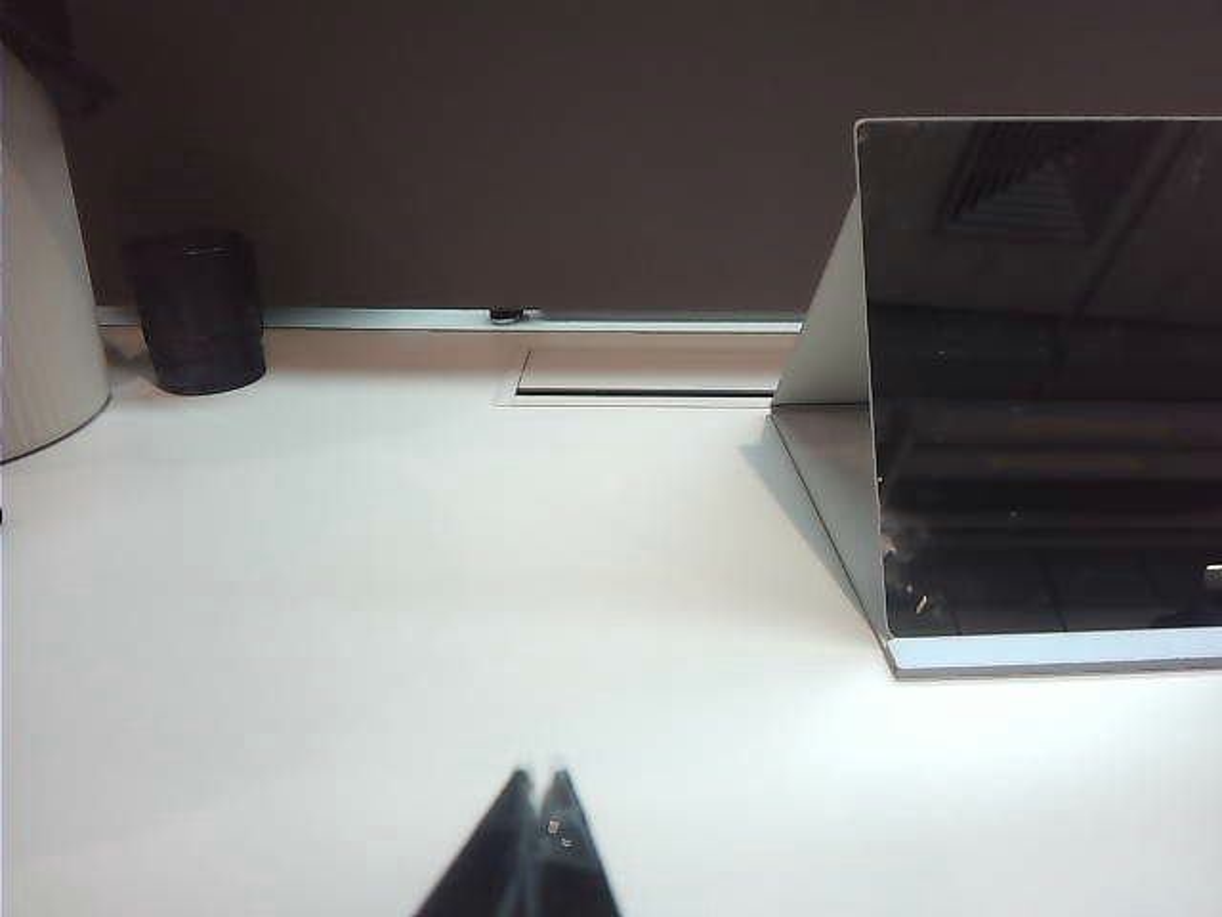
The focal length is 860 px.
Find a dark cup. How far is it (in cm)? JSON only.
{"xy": [195, 310], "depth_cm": 57.4}
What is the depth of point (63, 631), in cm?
37.1
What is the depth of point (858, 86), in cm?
61.1
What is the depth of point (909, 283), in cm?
37.5
